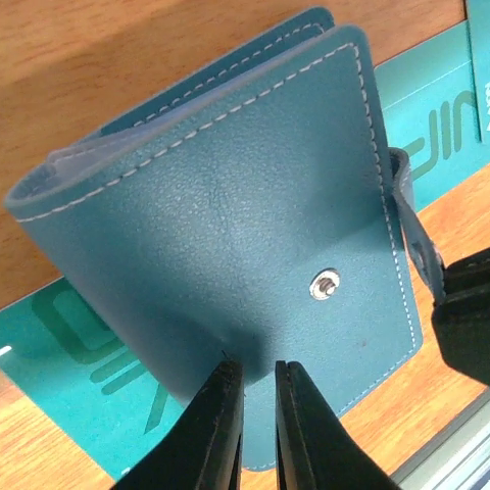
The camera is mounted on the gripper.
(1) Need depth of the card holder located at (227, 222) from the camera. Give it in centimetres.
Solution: Approx. 7.8 cm
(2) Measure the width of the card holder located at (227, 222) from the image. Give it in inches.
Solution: Approx. 2.8 in
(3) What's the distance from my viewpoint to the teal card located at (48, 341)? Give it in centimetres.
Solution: Approx. 9.1 cm
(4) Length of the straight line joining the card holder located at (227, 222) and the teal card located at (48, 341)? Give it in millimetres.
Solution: Approx. 52 mm
